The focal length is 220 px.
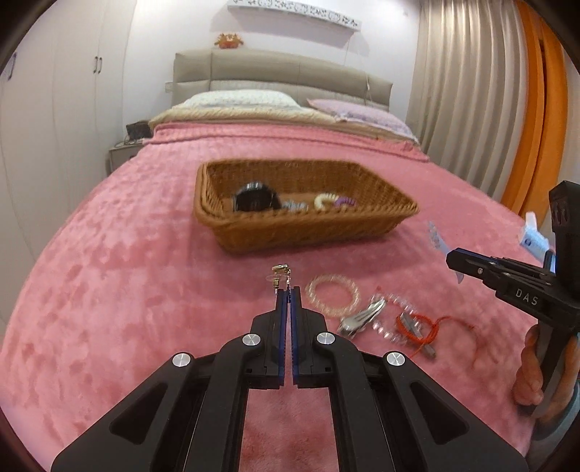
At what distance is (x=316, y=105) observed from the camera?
1336mm

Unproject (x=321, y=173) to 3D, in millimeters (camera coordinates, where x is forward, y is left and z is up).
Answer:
(385, -56, 120)

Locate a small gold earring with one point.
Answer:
[280, 277]

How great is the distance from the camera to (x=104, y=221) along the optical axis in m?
0.257

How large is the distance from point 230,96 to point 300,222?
1.164 meters

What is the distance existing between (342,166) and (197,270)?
0.312 meters

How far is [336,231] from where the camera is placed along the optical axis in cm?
25.8

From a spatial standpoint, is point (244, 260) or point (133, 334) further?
point (244, 260)

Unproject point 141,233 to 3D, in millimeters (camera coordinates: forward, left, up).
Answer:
(246, 196, 9)

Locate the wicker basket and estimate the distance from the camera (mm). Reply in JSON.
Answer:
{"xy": [301, 232], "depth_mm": 241}

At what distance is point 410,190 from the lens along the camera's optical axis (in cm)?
55.2

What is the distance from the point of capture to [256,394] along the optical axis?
0.123m

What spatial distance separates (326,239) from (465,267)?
16.4cm

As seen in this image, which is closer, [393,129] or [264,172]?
[264,172]

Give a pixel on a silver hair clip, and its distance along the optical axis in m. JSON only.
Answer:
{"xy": [361, 318], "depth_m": 0.179}

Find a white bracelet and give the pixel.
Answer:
(323, 200)

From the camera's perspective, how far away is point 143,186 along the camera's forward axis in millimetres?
368

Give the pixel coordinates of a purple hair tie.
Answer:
[344,202]

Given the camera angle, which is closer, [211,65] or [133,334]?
[133,334]

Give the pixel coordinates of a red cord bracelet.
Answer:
[422, 329]

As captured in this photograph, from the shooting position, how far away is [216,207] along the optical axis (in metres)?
0.267

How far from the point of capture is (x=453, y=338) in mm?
167

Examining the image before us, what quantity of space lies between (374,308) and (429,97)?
2.540 meters
